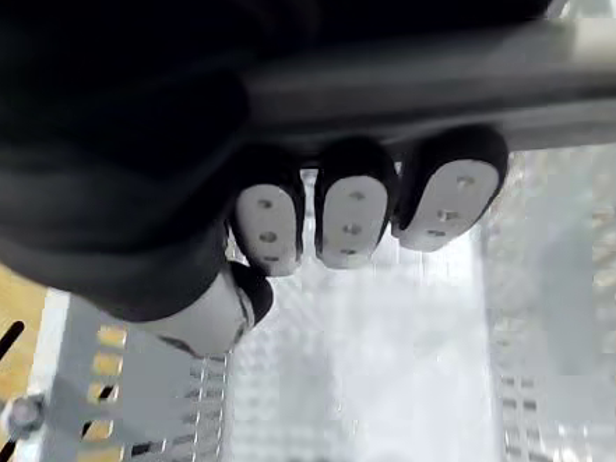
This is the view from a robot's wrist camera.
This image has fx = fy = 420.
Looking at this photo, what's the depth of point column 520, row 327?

I'd say 26.9 centimeters.

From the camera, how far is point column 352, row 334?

About 33.6 centimeters.

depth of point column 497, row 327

30.1 centimeters.

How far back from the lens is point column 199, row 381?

I'd say 28.3 centimeters.

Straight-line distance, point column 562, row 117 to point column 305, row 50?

4.1 centimeters

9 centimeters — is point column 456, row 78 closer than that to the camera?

yep

